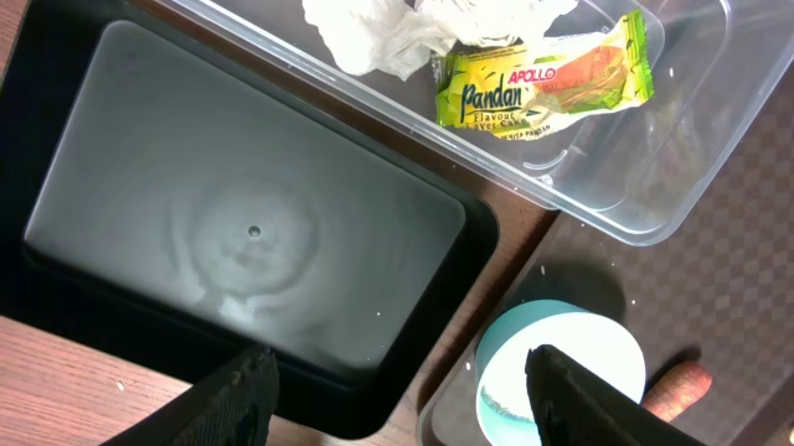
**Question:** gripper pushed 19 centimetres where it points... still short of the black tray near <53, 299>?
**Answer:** nope

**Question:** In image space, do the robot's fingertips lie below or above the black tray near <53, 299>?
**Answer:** below

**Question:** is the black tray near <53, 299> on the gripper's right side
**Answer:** nope

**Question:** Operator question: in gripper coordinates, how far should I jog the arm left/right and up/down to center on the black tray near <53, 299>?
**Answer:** left: 21.7 centimetres, then down: 8.1 centimetres

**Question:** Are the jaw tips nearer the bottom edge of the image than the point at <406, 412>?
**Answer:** nope

